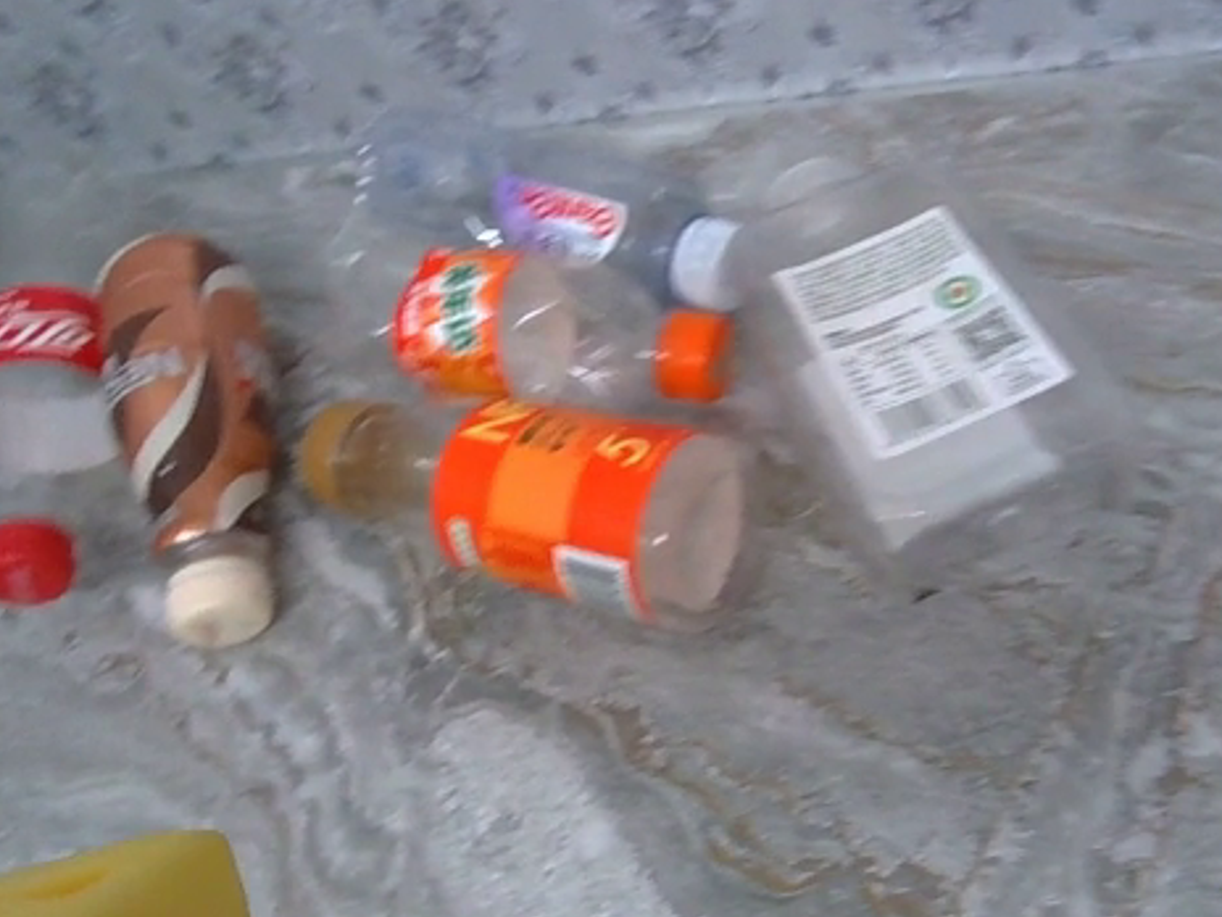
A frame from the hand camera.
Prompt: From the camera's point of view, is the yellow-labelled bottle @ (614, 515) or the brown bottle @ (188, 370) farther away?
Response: The brown bottle sits farther back.

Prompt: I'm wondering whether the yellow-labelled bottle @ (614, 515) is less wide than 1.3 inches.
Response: no

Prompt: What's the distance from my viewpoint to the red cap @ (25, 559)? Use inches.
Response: Around 13.7 inches.

